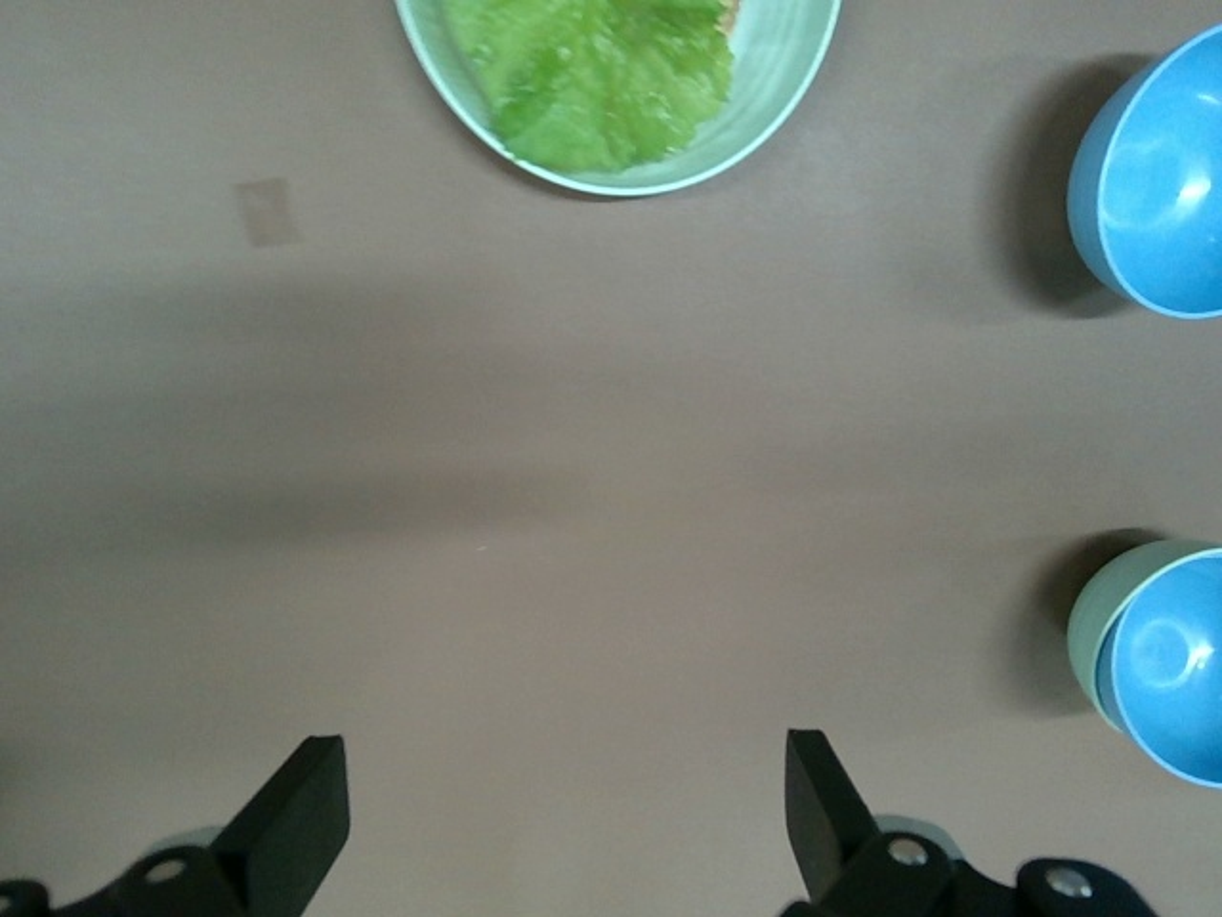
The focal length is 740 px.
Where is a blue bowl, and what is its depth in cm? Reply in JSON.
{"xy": [1148, 167], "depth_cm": 38.1}
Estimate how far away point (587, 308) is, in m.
0.384
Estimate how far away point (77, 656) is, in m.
0.407
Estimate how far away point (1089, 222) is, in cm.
35.6
